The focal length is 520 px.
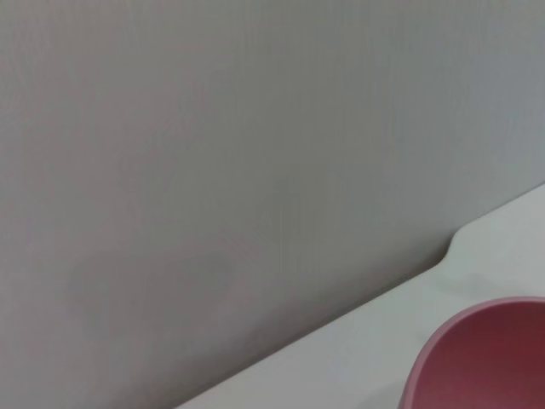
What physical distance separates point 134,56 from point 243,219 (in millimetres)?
131

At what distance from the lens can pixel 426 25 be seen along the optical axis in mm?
341

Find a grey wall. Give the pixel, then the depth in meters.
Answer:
[214,128], 0.297 meters

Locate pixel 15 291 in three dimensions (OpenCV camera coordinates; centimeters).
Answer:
(-13.7, 4.7, 28.6)

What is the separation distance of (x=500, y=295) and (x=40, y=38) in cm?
37.8

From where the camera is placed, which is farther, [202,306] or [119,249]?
[202,306]

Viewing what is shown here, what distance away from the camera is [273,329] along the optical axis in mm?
421

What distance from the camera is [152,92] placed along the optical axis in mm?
268

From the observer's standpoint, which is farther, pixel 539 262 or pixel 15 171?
pixel 539 262

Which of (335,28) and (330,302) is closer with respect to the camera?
(335,28)

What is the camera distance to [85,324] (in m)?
0.321

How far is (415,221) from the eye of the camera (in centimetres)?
44.8

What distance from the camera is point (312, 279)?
415mm

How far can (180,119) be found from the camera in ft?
0.931

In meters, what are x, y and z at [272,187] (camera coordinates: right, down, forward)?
(0.004, -0.012, 0.344)

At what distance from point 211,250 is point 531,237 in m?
0.306

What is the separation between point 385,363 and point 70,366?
0.219m

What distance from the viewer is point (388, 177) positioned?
0.399 metres
